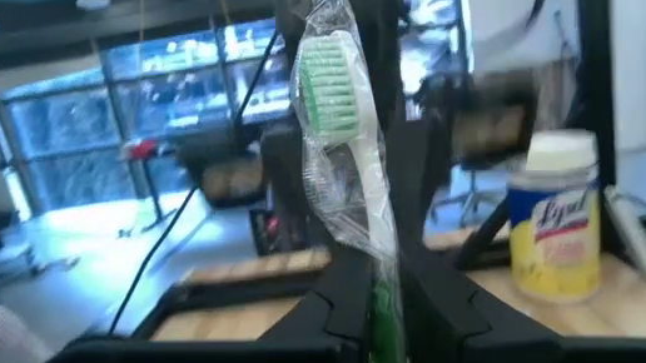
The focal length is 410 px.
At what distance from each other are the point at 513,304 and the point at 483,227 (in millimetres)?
136

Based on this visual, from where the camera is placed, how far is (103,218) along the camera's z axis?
4.737 meters

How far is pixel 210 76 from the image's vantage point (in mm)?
4659

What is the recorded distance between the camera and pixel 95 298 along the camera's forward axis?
297.7 centimetres

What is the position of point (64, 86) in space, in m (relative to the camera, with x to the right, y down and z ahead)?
(-2.926, -1.075, 4.741)

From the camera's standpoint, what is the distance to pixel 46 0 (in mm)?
4553

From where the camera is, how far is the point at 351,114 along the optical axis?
0.347 ft

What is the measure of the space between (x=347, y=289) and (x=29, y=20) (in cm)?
582.5

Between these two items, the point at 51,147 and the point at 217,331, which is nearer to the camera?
the point at 217,331

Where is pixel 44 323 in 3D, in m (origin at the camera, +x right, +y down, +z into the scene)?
(-1.807, 0.924, 2.732)

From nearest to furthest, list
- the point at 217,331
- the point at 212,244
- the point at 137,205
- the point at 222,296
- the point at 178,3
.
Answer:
the point at 217,331
the point at 222,296
the point at 212,244
the point at 178,3
the point at 137,205

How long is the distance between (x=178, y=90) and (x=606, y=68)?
4.715 meters

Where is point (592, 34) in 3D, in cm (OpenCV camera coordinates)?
(38.1, -20.8, 54.3)

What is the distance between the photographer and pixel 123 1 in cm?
451.8

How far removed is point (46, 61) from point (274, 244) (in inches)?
153.77

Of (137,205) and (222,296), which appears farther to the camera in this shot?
(137,205)

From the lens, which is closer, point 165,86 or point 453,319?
point 453,319

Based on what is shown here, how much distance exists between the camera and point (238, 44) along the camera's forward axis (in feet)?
14.970

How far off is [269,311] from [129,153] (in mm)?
4161

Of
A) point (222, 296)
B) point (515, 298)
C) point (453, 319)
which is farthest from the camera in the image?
point (222, 296)

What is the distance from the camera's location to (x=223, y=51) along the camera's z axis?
15.050 ft

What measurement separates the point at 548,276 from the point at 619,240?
175mm

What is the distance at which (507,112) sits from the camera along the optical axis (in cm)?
20.0
